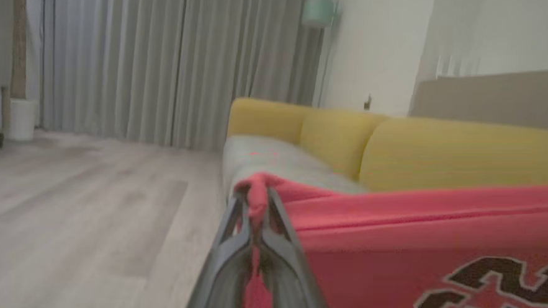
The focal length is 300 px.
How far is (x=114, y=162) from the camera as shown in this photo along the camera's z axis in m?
2.321

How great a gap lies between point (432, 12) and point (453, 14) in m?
0.120

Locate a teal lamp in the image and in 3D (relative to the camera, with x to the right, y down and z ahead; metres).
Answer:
(319, 10), at (0.413, -1.313, 2.888)

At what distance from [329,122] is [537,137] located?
1305 millimetres

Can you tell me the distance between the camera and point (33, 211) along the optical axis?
125.9cm

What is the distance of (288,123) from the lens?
2.643 m

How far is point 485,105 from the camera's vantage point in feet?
4.145

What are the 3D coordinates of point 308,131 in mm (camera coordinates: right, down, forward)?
(268, -173, 2438)

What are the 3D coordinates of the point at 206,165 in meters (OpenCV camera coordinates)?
(-0.611, 0.108, 2.722)

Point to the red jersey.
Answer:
(384,259)

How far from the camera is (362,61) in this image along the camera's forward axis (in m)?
2.435

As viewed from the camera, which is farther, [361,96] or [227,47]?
[227,47]

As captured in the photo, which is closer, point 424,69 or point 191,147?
point 424,69

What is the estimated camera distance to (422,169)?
1.070m

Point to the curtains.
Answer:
[154, 48]

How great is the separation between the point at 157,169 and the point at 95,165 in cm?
44.8

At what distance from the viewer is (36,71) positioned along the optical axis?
3039 mm

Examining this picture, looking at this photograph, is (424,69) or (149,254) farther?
(424,69)

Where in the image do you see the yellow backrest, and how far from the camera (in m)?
(477, 146), 0.872 m

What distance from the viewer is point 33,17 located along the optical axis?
2.963 m

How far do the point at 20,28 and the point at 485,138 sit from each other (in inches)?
126.18
